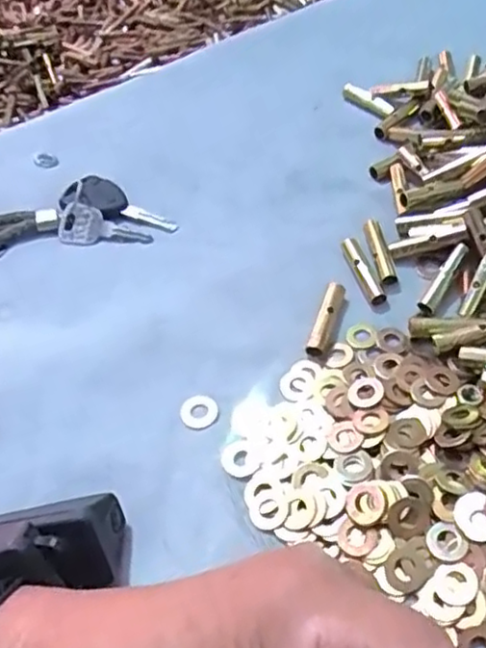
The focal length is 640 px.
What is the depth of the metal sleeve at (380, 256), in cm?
35.8
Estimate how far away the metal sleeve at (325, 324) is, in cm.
33.0
